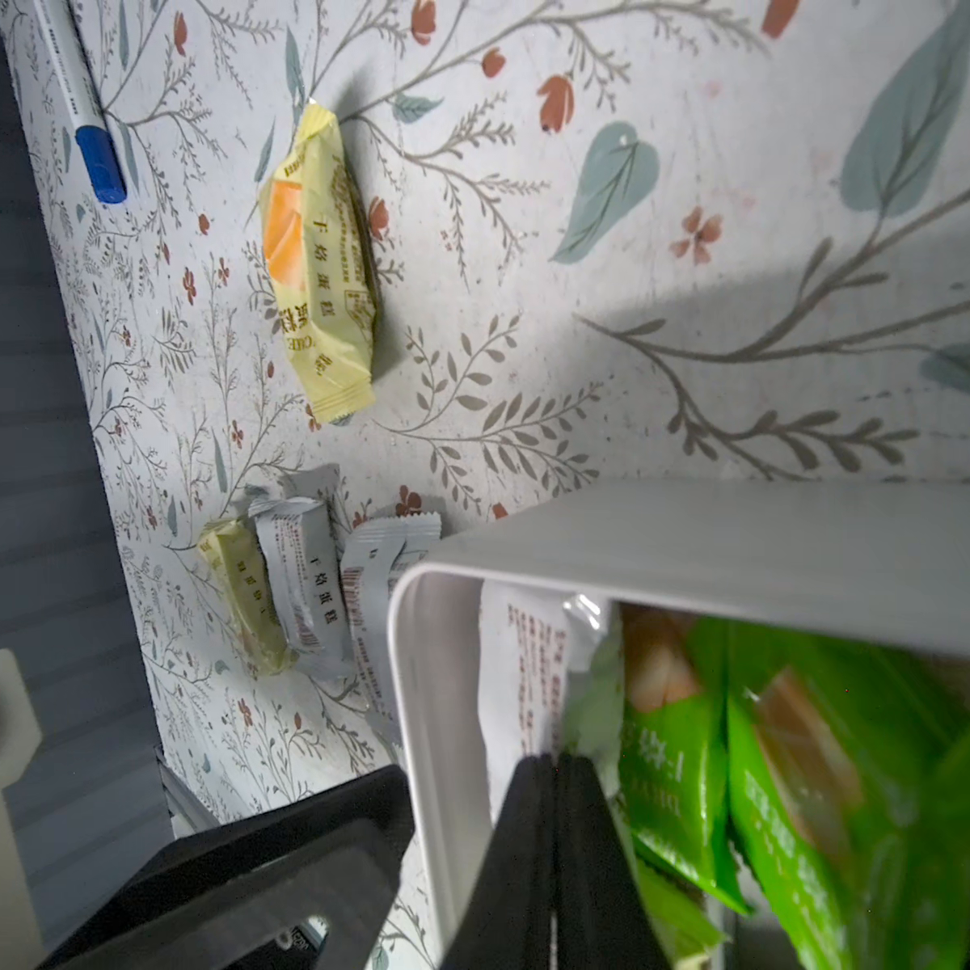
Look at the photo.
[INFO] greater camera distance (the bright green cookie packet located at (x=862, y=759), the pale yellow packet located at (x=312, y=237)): pale yellow packet
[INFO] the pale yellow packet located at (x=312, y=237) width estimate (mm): 35
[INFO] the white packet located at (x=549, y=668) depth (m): 0.09
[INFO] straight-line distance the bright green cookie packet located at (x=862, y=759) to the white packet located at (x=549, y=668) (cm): 5
